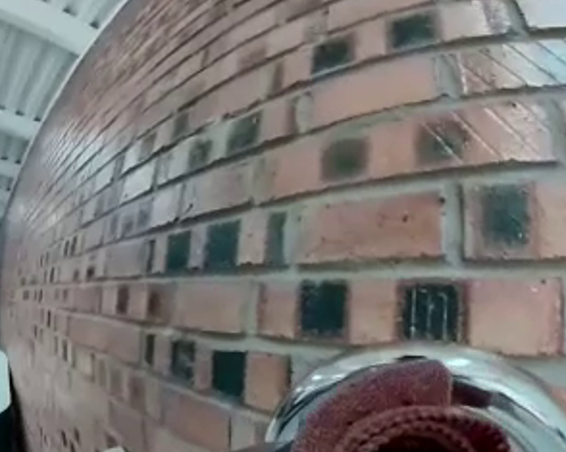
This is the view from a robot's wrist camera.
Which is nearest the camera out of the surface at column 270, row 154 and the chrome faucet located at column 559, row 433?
chrome faucet located at column 559, row 433
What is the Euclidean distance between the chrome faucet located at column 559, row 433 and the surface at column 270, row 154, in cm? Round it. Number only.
28
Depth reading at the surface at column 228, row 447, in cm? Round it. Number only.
23
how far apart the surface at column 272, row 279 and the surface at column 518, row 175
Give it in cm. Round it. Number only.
20
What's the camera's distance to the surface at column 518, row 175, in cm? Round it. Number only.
15
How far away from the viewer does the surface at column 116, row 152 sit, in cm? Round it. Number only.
57
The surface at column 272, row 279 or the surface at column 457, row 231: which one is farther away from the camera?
surface at column 272, row 279
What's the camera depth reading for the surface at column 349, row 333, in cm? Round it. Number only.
19
